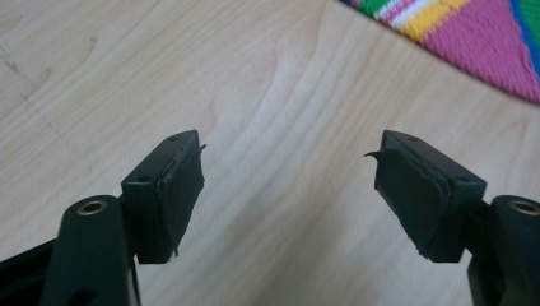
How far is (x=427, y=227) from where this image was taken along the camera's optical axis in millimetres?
76

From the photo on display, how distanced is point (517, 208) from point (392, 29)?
0.143m

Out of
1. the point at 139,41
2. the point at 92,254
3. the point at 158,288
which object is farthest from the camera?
the point at 139,41

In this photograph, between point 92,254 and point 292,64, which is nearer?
point 92,254

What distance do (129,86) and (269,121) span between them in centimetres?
8.9

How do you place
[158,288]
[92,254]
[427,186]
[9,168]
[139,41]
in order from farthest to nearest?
[139,41] > [9,168] > [158,288] > [427,186] > [92,254]

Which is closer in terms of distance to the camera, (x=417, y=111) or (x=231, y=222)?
(x=231, y=222)

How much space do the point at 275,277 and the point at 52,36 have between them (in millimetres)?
210

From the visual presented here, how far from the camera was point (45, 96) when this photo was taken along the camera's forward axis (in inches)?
6.46

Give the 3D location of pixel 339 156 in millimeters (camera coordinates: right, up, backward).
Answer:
(36, -1, -143)

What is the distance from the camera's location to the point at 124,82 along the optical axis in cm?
16.7

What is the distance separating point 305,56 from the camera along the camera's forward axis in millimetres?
169

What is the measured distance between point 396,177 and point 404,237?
50 millimetres

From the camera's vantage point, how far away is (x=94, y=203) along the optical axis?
71mm

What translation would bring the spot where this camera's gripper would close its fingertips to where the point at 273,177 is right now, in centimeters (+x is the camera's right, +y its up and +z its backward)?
(-0.8, -1.0, -2.7)

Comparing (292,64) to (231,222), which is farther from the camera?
(292,64)

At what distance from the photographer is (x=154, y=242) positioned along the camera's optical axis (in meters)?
0.074

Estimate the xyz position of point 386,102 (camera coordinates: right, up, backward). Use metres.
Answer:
(0.065, 0.028, -0.154)

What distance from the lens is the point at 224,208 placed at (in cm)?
13.3

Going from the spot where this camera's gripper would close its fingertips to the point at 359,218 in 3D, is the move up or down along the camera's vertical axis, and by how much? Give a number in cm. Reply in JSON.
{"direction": "down", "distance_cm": 2.9}

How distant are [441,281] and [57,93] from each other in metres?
0.226

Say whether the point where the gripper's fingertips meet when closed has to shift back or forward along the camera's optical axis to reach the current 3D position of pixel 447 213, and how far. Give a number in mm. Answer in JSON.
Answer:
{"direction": "back", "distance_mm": 41}

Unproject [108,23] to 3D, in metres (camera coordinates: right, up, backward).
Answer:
(-0.110, 0.089, -0.187)

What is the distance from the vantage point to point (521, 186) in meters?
0.133

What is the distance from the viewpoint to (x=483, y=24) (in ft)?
0.537

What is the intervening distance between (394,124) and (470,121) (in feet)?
0.135

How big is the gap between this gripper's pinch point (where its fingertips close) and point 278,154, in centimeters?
3.3
